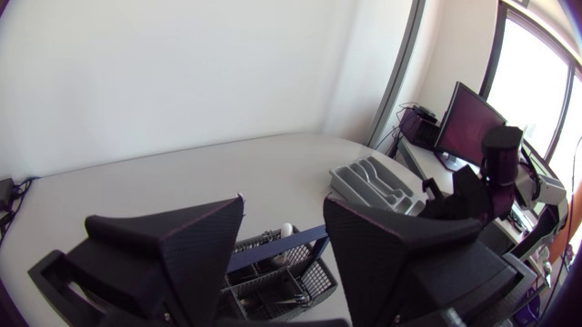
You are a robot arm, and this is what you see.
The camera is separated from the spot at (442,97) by 160.3 cm.
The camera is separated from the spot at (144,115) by 54.0 cm.
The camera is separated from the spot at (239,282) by 28.3 cm.
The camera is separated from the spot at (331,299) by 35.2 cm.
